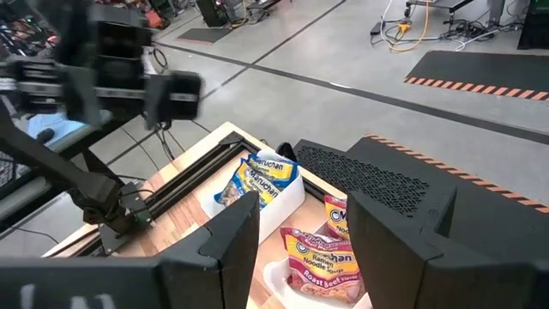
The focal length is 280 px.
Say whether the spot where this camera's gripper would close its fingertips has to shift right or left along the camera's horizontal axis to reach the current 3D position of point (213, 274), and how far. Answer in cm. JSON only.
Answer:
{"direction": "left", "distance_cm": 2.3}

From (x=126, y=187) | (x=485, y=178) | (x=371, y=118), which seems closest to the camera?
(x=126, y=187)

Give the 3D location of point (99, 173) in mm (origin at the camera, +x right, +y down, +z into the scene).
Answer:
(-413, 41, 635)

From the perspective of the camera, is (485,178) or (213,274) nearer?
(213,274)

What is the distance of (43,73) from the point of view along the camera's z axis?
29.1 cm

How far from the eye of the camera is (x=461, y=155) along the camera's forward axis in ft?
5.00

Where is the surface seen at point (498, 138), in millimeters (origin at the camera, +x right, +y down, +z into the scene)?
(1226, -97, 1517)

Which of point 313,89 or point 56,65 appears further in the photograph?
point 313,89

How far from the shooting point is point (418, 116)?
6.048 feet

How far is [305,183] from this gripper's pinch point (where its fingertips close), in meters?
0.52

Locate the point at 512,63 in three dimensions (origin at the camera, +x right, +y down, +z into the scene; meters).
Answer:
(1.632, -0.640, 1.901)

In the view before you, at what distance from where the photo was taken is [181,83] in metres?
0.35

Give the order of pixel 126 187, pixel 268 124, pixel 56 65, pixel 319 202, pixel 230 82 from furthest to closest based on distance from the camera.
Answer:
pixel 230 82 > pixel 268 124 > pixel 126 187 > pixel 319 202 > pixel 56 65

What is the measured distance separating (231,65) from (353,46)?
1471 millimetres

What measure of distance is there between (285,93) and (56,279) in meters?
2.61

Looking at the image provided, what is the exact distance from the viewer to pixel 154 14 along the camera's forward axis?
213.34 inches

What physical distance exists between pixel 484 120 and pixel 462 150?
283mm

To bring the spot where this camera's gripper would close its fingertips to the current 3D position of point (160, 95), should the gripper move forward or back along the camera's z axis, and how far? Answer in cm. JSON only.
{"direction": "forward", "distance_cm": 22.2}

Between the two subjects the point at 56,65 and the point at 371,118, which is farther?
the point at 371,118

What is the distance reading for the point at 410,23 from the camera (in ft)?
9.12

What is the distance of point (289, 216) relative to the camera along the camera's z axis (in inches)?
22.95

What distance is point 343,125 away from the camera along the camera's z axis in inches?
79.28

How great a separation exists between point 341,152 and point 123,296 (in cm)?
104.1

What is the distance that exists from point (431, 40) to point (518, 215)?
1828mm

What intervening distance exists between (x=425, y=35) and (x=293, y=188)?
2.67 m

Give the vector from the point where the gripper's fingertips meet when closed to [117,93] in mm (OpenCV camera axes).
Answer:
(-202, -94, 219)

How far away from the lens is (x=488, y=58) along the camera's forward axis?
6.635 ft
